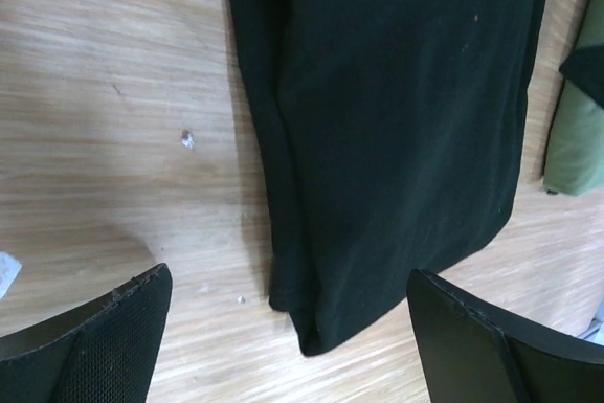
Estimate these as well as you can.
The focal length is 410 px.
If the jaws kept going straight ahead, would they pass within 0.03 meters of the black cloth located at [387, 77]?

nope

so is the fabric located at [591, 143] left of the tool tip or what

nope

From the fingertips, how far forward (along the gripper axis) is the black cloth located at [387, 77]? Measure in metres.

0.076

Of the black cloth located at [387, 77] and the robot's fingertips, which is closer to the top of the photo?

the black cloth located at [387, 77]

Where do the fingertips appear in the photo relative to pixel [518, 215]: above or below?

below

